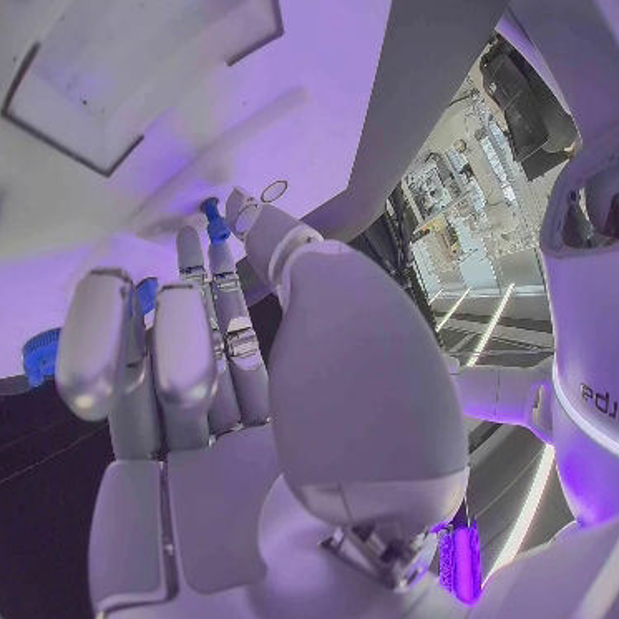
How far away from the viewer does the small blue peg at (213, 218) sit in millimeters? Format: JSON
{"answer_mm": 118}
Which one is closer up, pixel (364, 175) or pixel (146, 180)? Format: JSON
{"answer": "pixel (146, 180)"}
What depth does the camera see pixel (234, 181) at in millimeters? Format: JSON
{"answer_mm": 121}
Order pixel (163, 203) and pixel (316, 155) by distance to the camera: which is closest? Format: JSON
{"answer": "pixel (163, 203)"}
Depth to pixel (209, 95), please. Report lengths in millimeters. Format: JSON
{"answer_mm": 64}
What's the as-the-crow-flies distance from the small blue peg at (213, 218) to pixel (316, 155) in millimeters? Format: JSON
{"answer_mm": 86}
